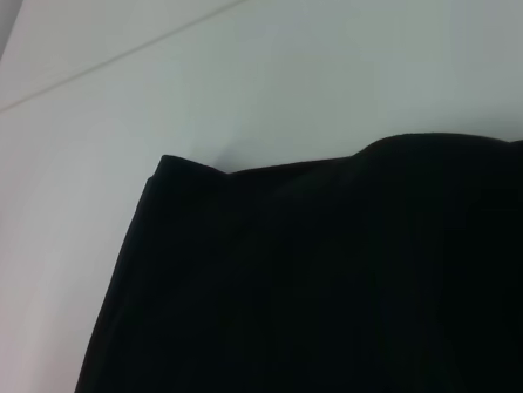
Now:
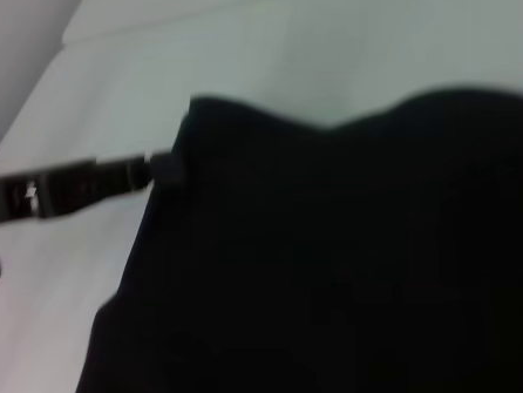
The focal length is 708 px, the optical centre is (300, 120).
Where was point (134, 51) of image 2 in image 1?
[61, 110]
